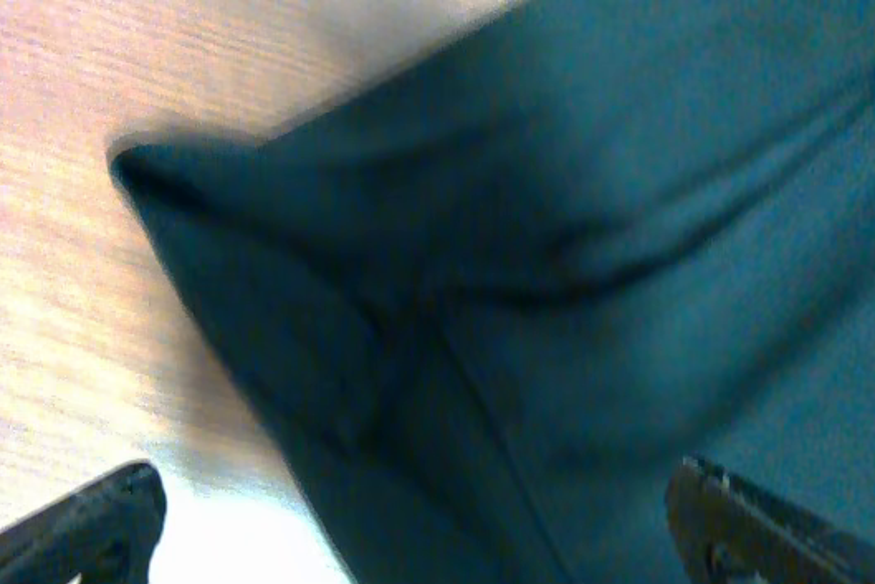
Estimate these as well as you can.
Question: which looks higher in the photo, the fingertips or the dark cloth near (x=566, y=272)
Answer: The dark cloth near (x=566, y=272)

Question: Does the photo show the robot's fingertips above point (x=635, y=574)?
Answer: Yes

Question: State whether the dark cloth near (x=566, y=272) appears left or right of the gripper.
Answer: Right

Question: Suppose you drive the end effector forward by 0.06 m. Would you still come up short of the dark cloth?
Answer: Yes

